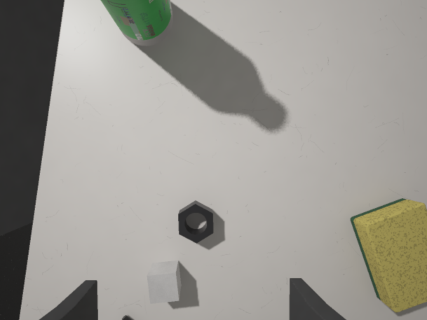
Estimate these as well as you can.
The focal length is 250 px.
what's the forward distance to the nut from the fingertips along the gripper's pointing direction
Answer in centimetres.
16 centimeters.
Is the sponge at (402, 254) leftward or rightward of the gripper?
Right.
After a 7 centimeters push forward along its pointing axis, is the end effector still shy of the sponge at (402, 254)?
Yes.
